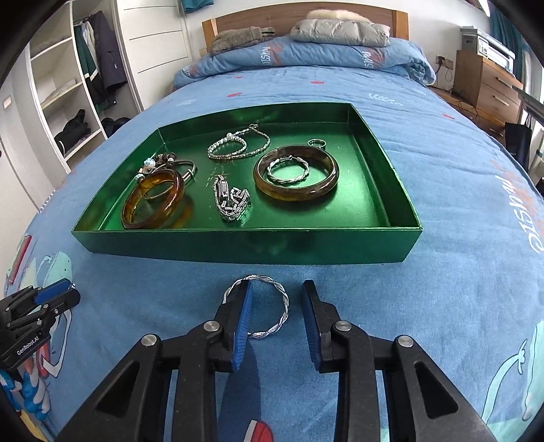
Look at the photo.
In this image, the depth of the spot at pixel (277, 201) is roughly 16.9 cm.
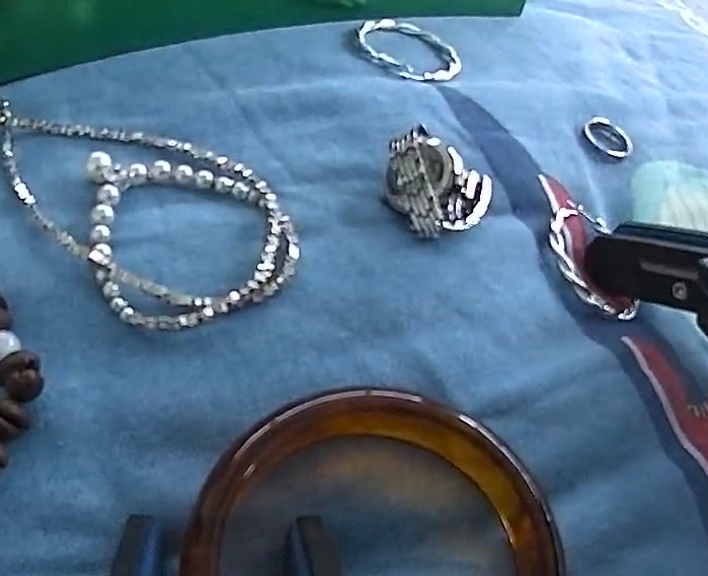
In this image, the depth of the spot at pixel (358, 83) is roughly 20.0 cm.
